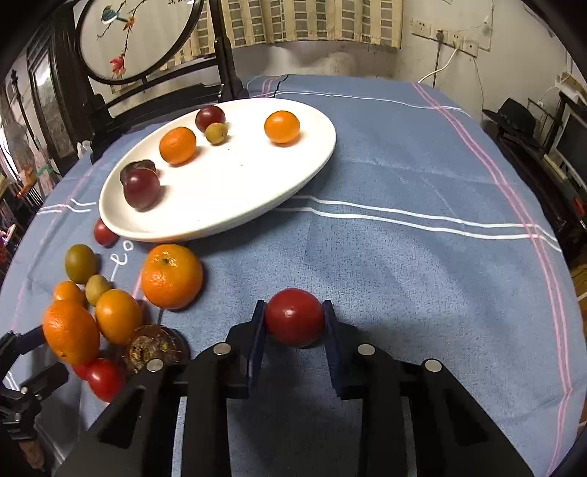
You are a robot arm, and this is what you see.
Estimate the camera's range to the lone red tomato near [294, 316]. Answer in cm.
Roughly 10.2 centimetres
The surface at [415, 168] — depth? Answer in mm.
Roughly 201 millimetres
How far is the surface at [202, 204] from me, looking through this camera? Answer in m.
Roughly 0.183 metres
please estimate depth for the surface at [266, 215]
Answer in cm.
Roughly 17.4 centimetres
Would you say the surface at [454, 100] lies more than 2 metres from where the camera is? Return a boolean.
False
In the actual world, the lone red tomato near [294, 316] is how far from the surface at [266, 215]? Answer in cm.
Roughly 9.5 centimetres
